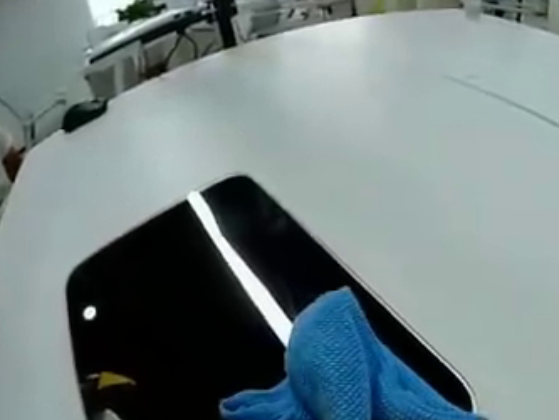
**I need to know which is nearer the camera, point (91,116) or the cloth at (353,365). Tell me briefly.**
The cloth at (353,365), by the look of it.

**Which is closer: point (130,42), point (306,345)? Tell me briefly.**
Going with point (306,345).

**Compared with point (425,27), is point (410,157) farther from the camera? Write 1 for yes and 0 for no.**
0

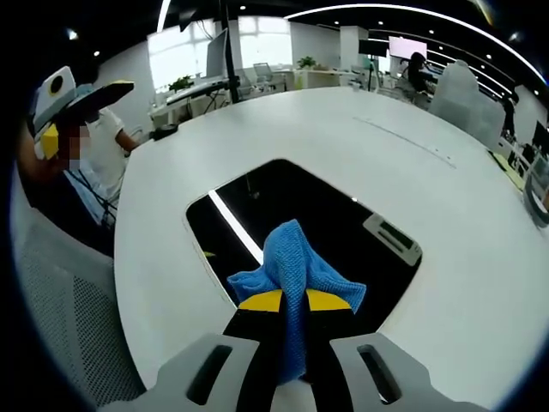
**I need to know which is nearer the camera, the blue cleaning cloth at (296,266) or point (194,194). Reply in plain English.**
The blue cleaning cloth at (296,266), by the look of it.

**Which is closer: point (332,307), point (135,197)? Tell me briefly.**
Going with point (332,307).

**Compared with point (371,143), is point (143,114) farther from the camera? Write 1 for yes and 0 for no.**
1

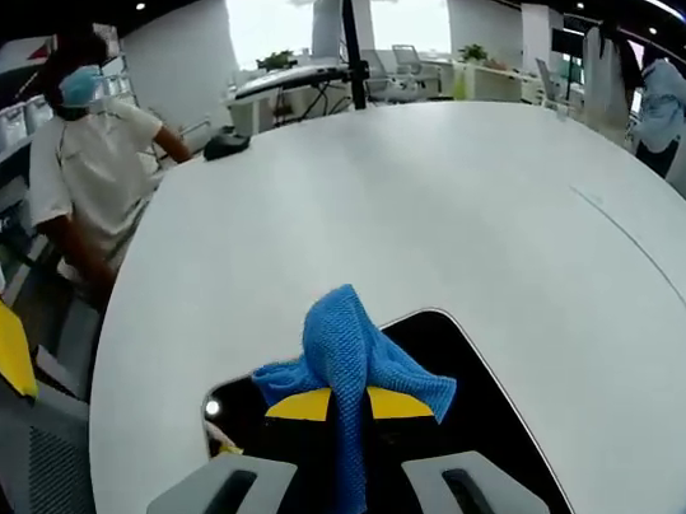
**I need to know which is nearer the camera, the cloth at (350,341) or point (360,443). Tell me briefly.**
Point (360,443), by the look of it.

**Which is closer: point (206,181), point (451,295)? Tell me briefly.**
Going with point (451,295).

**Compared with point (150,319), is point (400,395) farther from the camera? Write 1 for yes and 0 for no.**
0

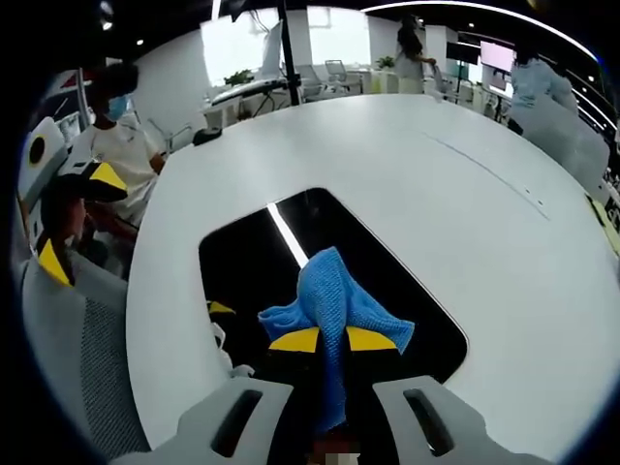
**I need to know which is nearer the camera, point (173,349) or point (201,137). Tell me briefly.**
Point (173,349), by the look of it.

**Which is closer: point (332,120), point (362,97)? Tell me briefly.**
Going with point (332,120).

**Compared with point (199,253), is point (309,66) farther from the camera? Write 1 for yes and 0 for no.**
1

